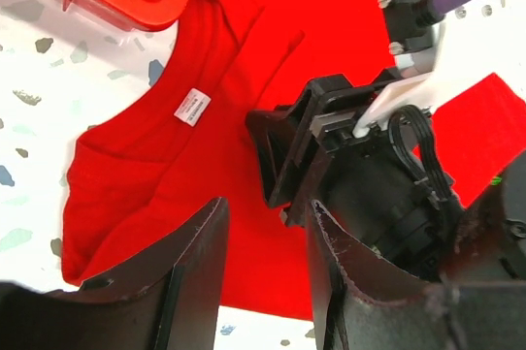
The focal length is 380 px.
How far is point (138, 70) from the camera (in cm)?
27.9
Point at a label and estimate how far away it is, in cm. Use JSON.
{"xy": [195, 103], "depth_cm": 28.1}
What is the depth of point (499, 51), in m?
0.163
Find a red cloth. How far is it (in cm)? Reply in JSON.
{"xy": [281, 14], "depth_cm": 33.8}
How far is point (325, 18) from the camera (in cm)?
36.4
